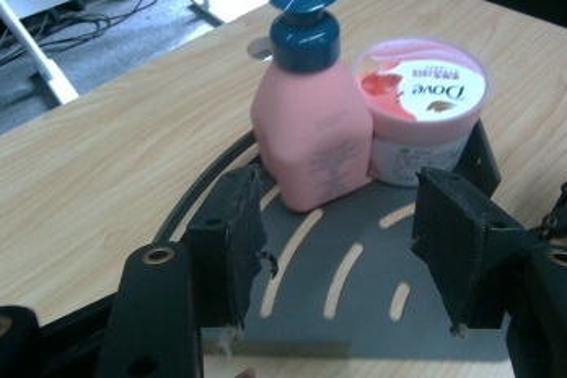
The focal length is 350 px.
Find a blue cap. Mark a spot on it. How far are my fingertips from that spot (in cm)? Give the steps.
Where the fingertips would meet: at (338, 203), depth ≈ 11.2 cm
Blue cap: at (305, 30), depth ≈ 18.2 cm
Ahead = object depth - fingertip depth = 18.2 - 11.2 = 7.0 cm
Right of the fingertips ≈ -1.0 cm
Down from the fingertips ≈ -8.5 cm
Straight-line distance = √(ahead² + right² + down²) = √(7.0² + (-1.0)² + (-8.5)²) = 11.1 cm
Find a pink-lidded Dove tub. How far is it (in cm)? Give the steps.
Location: (422, 80)
Edges: (374, 116), (484, 101)
Size in pixels = √((484 - 374)² + (116 - 101)²) = 111 px
Physical size ≈ 7.2 cm
Depth = focal length × physical size / size in pixels = 350 × 7.2 / 111 = 22.7 cm
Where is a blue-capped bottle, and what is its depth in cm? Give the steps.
Location: (310, 111)
Edges: (251, 107), (356, 86)
Size in pixels = √((356 - 251)² + (107 - 86)²) = 107 px
Physical size ≈ 6.7 cm
Depth = focal length × physical size / size in pixels = 350 × 6.7 / 107 = 21.9 cm
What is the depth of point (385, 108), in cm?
22.9
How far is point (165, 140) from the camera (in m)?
0.326
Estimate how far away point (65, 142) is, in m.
0.333
